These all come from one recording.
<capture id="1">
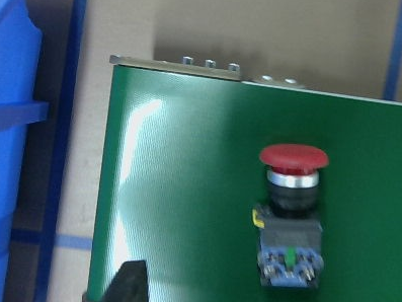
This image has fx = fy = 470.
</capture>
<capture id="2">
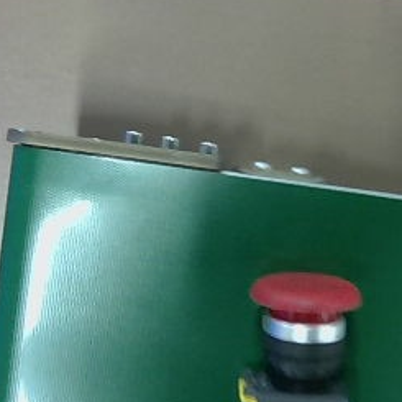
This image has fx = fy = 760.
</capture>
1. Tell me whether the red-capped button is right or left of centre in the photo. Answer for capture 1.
Right
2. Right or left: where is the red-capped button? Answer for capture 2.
Right
